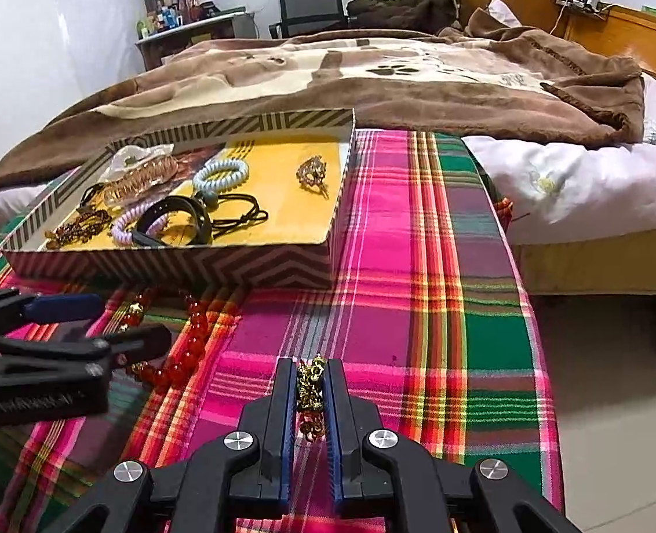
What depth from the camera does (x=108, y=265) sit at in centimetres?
22.1

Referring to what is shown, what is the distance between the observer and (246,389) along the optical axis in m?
0.166

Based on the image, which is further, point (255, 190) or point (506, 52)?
point (506, 52)

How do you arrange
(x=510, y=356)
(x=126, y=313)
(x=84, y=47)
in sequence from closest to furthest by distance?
(x=510, y=356)
(x=126, y=313)
(x=84, y=47)

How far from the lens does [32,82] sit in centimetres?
109.2

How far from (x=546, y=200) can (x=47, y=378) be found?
0.538m

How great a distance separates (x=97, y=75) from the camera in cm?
154.1

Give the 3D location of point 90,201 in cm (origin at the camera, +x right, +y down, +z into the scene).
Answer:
(-27.2, -7.9, 34.2)

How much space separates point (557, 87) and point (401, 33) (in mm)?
995

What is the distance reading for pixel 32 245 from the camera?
0.283m

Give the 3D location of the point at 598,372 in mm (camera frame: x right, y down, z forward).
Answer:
(641, 236, 631)

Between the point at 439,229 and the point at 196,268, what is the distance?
168mm

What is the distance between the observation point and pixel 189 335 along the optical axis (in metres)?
0.185

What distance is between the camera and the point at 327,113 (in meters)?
0.358

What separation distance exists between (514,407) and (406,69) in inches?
36.36

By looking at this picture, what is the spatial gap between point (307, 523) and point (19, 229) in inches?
14.68

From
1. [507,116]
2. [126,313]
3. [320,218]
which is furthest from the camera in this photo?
[507,116]

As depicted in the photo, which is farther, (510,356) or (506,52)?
(506,52)

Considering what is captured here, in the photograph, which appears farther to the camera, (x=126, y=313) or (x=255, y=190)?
(x=255, y=190)

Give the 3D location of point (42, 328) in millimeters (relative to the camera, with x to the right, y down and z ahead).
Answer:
(-218, 45, 206)

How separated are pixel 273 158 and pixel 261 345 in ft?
0.736

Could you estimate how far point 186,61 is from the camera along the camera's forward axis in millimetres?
927

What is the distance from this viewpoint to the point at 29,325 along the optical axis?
0.207 metres
